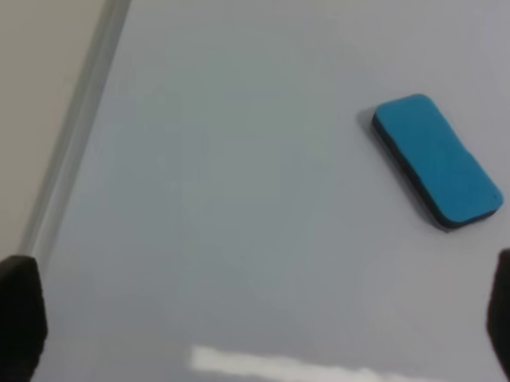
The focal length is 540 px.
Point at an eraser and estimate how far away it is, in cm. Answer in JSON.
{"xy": [437, 160], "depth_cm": 30.8}
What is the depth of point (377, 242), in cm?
31.3
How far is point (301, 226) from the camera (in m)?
0.317
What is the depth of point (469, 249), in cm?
31.2
